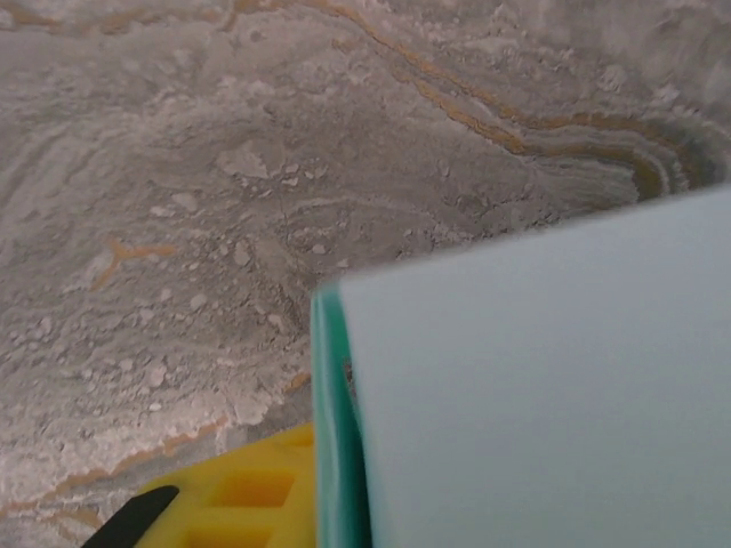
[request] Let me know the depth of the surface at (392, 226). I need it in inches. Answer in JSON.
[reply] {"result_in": 4.3}
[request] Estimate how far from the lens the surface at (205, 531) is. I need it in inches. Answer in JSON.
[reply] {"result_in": 2.2}
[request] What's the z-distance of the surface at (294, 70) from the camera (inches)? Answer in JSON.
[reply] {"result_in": 3.8}
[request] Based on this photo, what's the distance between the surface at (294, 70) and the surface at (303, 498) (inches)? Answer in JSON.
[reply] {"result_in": 3.3}
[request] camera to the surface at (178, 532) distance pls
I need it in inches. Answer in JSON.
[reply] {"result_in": 2.1}
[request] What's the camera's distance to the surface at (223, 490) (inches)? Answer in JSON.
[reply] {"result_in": 2.5}
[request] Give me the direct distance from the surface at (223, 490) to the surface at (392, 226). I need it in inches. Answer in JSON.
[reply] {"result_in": 2.7}
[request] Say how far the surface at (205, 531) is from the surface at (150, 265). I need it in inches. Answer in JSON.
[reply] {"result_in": 2.6}
